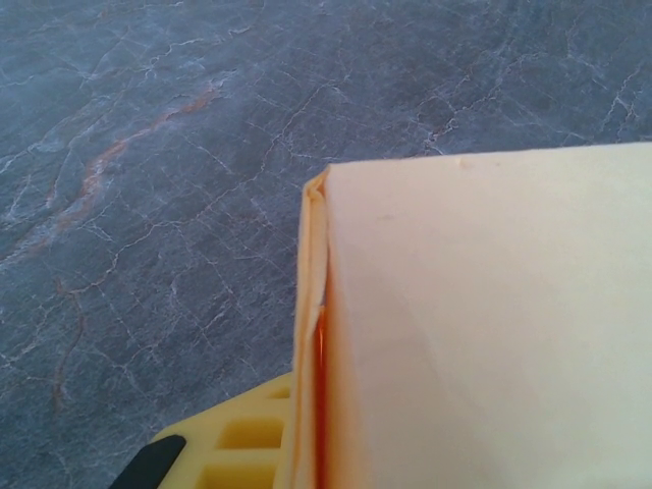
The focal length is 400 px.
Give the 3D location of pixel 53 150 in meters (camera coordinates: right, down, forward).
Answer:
(-0.115, -0.041, 0.171)

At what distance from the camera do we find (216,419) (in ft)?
0.23

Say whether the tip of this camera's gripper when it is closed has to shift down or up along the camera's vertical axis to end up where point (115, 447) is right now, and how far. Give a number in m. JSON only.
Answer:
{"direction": "down", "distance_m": 0.026}

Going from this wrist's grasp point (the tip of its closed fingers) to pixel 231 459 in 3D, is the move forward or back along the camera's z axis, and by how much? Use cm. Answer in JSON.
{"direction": "back", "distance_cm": 3.6}

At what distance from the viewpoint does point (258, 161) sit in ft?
0.60

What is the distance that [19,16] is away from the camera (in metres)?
0.21

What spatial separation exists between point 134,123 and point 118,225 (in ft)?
0.18

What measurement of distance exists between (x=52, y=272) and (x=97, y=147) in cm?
6.2

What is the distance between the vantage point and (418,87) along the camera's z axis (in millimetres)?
226

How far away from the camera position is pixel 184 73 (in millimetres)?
206

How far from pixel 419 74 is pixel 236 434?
22.0 cm

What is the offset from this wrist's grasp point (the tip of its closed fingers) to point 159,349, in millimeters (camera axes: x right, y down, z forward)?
(-56, 0, 41)

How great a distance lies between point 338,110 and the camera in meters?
0.21

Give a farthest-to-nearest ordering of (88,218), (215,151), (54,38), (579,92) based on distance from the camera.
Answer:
(579,92) > (54,38) > (215,151) > (88,218)

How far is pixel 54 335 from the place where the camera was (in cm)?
13.2

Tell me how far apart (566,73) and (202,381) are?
0.910 feet

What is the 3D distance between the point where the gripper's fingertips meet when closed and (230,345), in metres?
0.06

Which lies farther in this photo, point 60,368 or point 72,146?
point 72,146

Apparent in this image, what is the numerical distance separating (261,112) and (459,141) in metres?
0.10

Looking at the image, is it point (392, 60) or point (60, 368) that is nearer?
point (60, 368)

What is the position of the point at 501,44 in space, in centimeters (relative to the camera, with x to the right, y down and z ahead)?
(11.9, -13.2, 26.1)

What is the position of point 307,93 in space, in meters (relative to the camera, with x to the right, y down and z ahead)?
(-0.007, -0.080, 0.211)

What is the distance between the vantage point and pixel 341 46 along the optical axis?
0.774 feet

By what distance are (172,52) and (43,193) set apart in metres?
0.10

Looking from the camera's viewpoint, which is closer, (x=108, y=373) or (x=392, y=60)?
(x=108, y=373)

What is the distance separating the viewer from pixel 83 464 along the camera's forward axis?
0.378 ft

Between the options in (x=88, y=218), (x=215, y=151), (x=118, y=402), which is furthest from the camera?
(x=215, y=151)
